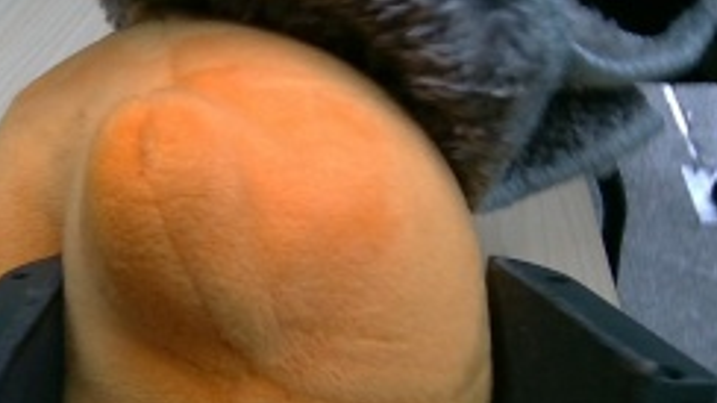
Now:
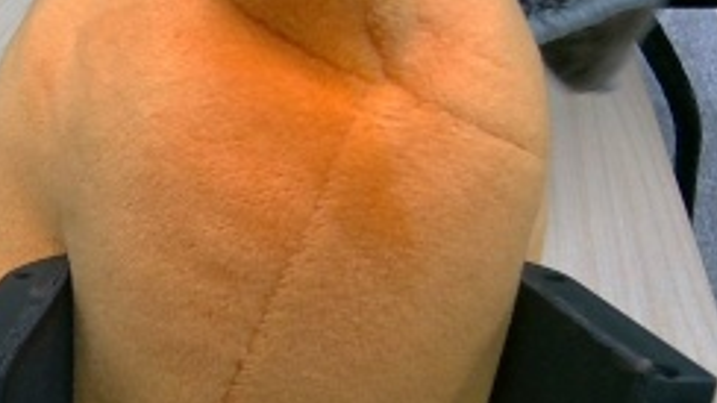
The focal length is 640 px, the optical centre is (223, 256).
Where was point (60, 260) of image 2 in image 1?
on the gripper
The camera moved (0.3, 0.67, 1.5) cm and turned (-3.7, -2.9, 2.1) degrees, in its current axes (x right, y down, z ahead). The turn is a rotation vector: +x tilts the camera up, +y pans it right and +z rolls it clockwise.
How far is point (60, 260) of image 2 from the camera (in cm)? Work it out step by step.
In image 1: it moves with the camera, so can't triangulate
Estimated depth ≈ 9.0 cm
